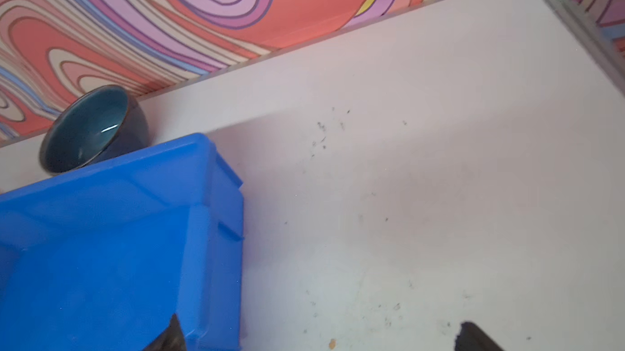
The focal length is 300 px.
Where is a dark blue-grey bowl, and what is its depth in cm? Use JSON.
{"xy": [92, 129], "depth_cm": 45.7}
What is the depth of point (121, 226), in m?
0.391
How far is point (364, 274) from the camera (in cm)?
28.1
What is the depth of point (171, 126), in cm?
46.6
